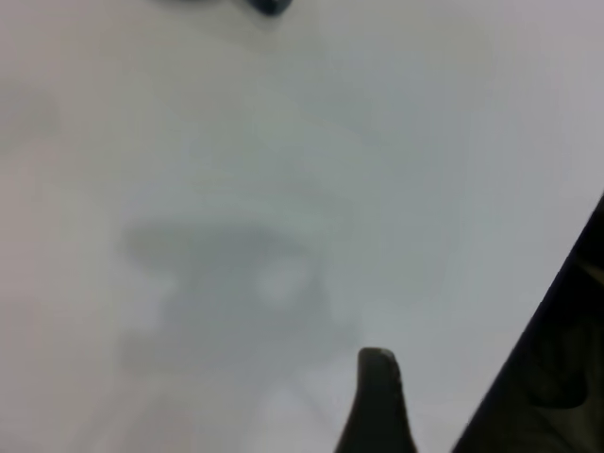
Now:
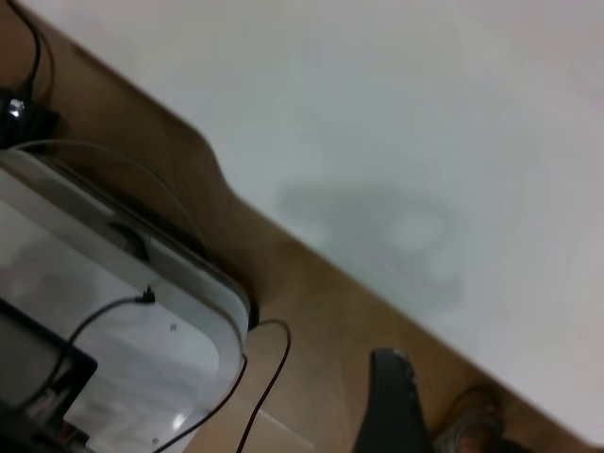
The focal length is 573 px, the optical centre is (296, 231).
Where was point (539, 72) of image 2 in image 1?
[233, 171]
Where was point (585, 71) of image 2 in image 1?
[286, 172]
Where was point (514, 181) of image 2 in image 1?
[209, 300]
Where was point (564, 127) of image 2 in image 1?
[265, 236]
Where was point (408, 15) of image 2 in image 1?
[63, 92]
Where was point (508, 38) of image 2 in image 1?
[194, 129]
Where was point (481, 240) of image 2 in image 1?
[170, 375]
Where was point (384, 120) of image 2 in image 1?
[33, 224]
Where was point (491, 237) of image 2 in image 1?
[182, 370]
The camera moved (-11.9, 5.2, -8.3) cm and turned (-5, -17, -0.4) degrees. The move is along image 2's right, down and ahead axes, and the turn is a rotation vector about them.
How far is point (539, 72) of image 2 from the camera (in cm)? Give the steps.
In image 1: (233, 171)
Lens distortion: small
Without the rotation = (233, 171) rotated by (5, 17, 0.4) degrees = (406, 119)
Parallax in x = 406 − 539 = -133 px
Pixels from centre = 406 − 296 = 110 px
Depth = (focal length × move right − pixels from centre × move ahead) ÷ parallax = (573 × (-11.9) − 110 × (-8.3)) ÷ (-133) = (-6818.7 − (-913)) ÷ (-133) = -5905.7 ÷ (-133) = 44.4 cm
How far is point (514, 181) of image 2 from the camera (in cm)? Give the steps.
In image 1: (209, 300)
Lens distortion: small
Without the rotation = (209, 300) rotated by (5, 17, 0.4) degrees = (380, 249)
Parallax in x = 380 − 514 = -134 px
Pixels from centre = 380 − 296 = 84 px
Depth = (focal length × move right − pixels from centre × move ahead) ÷ parallax = (573 × (-11.9) − 84 × (-8.3)) ÷ (-134) = (-6818.7 − (-697.2)) ÷ (-134) = -6121.5 ÷ (-134) = 45.7 cm
